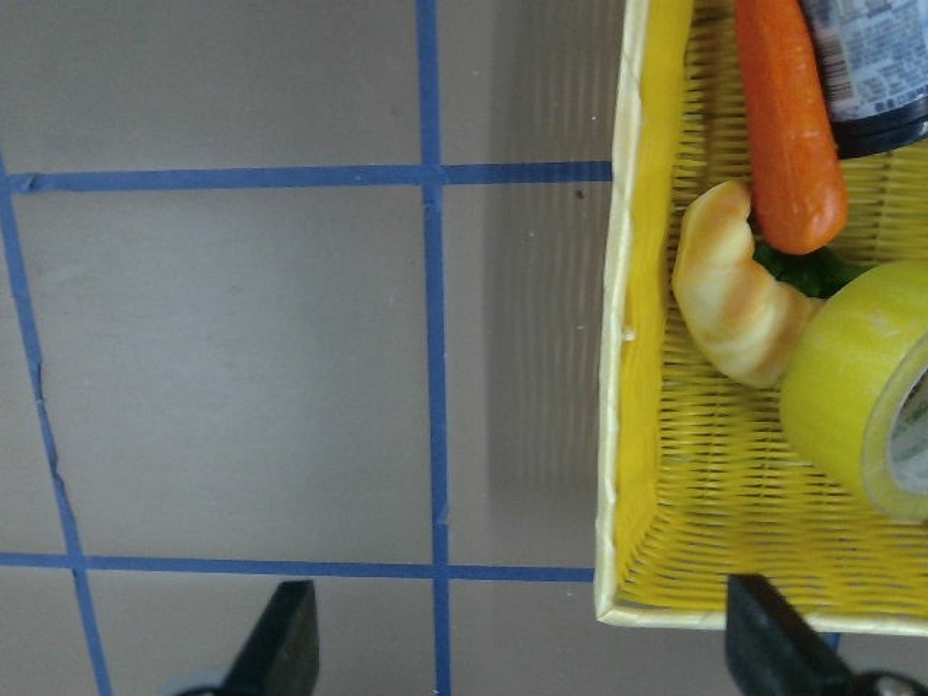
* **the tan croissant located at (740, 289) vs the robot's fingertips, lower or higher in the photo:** Higher
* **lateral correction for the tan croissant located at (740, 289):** Right
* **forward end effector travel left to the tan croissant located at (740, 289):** 16.6 cm
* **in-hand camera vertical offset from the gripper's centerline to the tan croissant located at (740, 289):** Up: 6.7 cm
